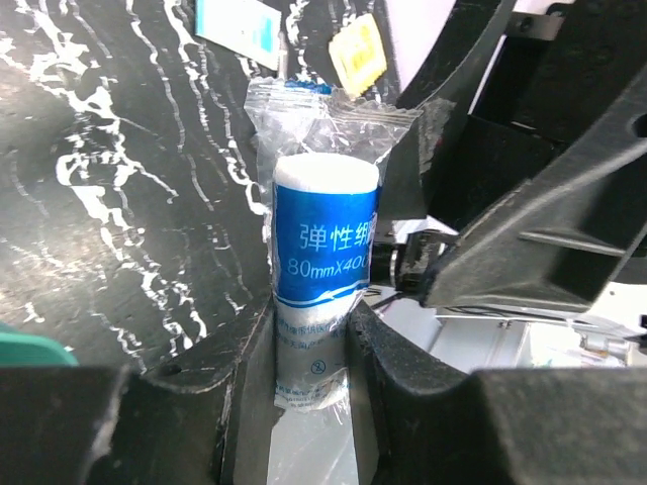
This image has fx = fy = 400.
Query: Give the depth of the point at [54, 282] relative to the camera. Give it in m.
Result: Its depth is about 0.261 metres.
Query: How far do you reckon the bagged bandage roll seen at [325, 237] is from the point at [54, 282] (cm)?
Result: About 23.8 centimetres apart.
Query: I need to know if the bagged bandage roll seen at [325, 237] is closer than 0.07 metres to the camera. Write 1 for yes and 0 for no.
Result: 0
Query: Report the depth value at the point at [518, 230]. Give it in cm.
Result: Roughly 10.9 centimetres from the viewpoint.
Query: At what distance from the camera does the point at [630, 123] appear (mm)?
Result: It's 112 millimetres away.
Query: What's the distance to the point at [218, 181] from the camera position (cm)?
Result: That's 36.5 centimetres.
